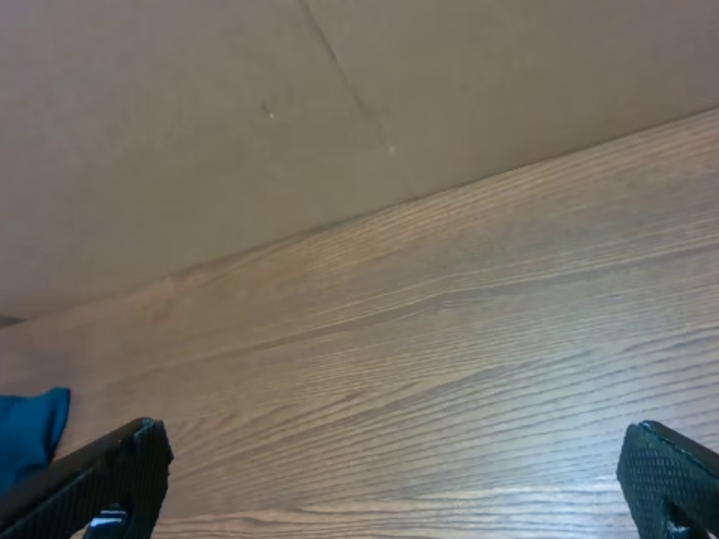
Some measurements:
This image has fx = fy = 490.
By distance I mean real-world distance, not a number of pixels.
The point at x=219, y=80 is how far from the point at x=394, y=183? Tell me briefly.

Just about 25.0 cm.

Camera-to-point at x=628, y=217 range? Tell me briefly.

The point at x=628, y=217 sits about 52.3 cm away.

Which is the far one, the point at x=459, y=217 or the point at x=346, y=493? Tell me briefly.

Looks like the point at x=459, y=217.

